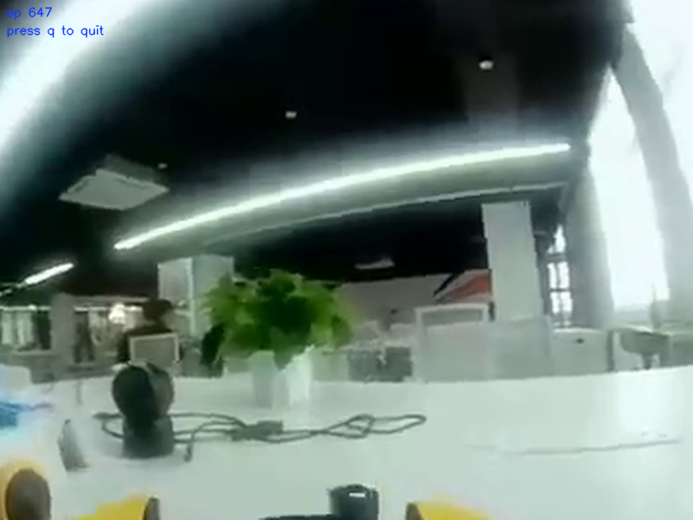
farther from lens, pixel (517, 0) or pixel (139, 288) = pixel (139, 288)
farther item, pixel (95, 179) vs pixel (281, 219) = pixel (281, 219)
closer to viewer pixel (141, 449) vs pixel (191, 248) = pixel (141, 449)
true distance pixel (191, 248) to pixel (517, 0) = 436cm
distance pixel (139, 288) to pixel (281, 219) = 203cm
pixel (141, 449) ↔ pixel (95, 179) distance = 335cm
